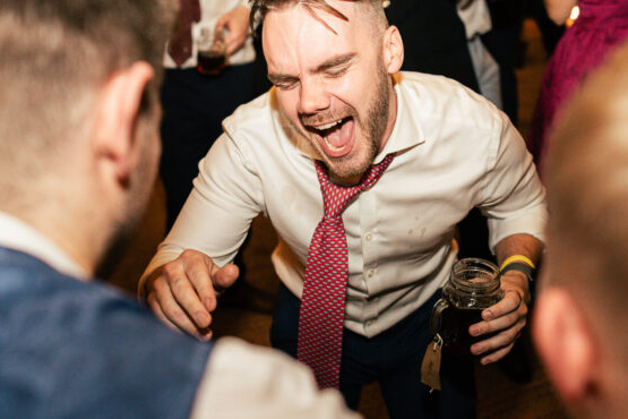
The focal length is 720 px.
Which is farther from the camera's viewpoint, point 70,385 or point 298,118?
point 298,118

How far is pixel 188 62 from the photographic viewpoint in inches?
117

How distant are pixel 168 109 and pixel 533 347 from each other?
70.7 inches

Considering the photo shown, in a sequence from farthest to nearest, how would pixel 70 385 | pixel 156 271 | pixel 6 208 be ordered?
1. pixel 156 271
2. pixel 6 208
3. pixel 70 385

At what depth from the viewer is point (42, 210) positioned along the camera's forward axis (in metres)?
0.73

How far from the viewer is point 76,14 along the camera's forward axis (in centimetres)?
70

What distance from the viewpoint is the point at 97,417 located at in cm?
59

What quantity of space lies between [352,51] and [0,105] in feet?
3.59

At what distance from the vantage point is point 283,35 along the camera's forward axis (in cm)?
167

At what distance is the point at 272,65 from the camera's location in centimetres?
169

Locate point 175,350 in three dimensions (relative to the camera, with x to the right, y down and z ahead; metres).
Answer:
(-0.12, 0.12, 0.64)

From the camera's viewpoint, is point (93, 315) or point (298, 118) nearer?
point (93, 315)

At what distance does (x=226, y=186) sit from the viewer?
1.85 meters

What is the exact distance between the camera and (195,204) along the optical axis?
6.05 ft

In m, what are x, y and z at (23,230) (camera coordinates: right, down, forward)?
(-0.28, 0.02, 0.70)

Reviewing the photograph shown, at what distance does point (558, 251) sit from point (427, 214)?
47.7 inches

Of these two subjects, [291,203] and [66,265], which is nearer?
[66,265]

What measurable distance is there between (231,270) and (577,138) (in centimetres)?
98

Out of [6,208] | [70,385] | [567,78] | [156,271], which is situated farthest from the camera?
[567,78]

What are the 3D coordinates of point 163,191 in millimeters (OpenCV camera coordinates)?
(-975, -119, 4695)

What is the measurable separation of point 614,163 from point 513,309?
106 centimetres

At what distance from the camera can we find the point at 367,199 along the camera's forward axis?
1.81 m

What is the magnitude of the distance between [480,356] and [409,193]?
45 cm
